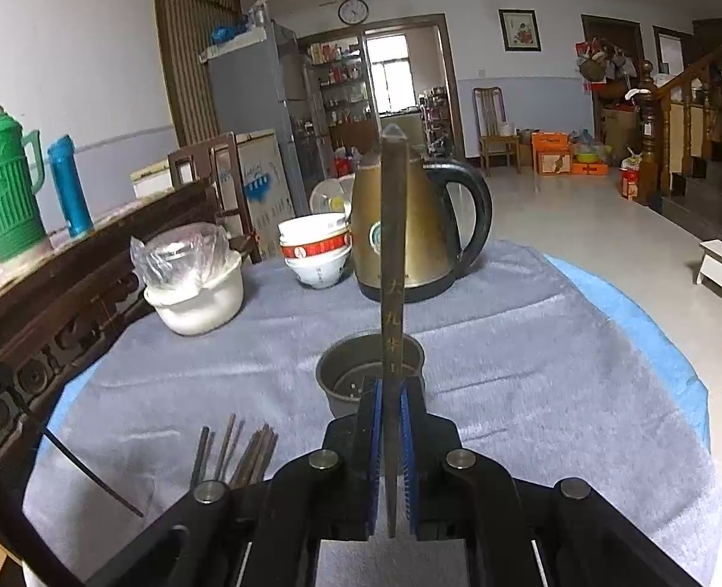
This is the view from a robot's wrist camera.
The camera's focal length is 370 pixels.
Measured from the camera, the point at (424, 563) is 21.3 cm away.
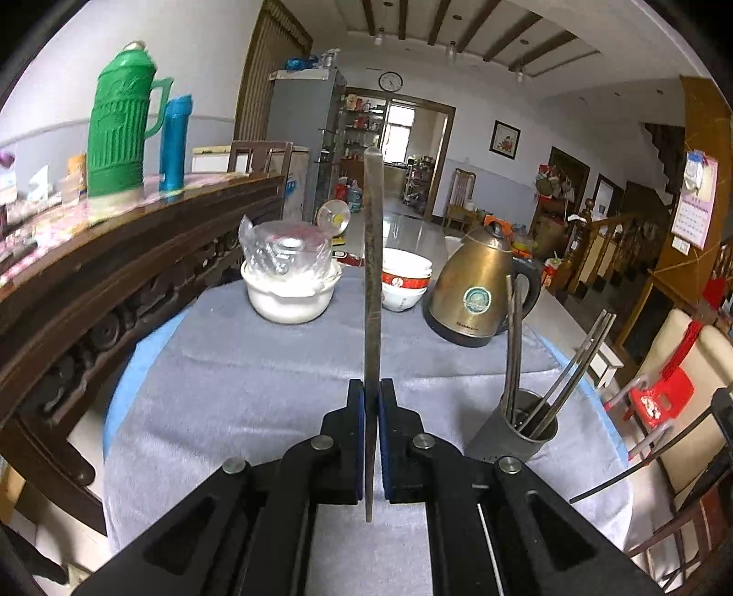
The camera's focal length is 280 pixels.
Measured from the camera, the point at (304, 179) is 235.9 cm away.
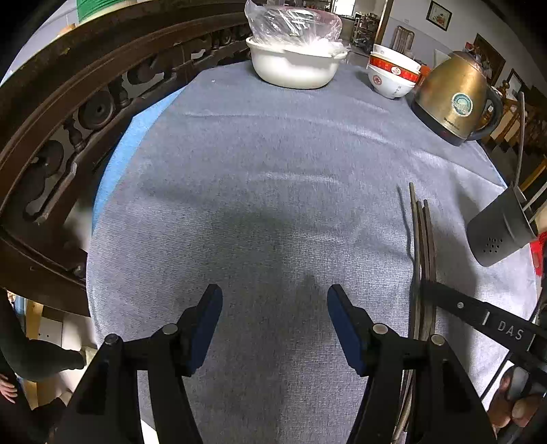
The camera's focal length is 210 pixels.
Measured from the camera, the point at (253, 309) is 14.8 cm away.
